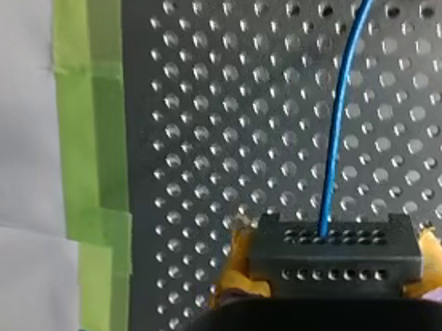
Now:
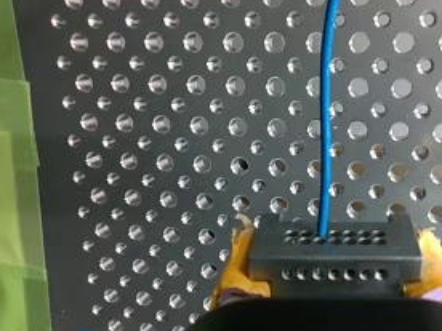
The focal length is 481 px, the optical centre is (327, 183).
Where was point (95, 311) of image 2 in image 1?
out of view
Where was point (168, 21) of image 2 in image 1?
[241, 181]
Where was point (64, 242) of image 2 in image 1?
out of view
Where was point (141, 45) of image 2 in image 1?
[220, 195]
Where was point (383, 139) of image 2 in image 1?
hidden
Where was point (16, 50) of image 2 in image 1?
[125, 191]
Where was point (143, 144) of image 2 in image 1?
[214, 264]
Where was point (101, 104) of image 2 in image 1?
[185, 233]
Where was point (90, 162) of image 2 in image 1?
[172, 274]
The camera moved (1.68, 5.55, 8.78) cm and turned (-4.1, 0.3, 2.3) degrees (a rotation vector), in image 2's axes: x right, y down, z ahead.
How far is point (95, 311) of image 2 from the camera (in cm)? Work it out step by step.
In image 1: out of view, so can't triangulate
Estimated depth ≈ 28.4 cm
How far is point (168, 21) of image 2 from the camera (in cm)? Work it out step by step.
In image 1: (241, 181)
Lens distortion: small
Without the rotation = (241, 181) rotated by (4.1, -0.3, -2.3) degrees = (237, 150)
Disparity in y = 150 - 21 = 129 px
Pixels from centre = 150 - 183 = -33 px
Depth = (focal length · move down - pixels from centre · move ahead) / disparity = (481 · 5.55 - (-33) · 8.78) / 129 = (2669.55 - (-289.74)) / 129 = 2959.29 / 129 = 22.9 cm
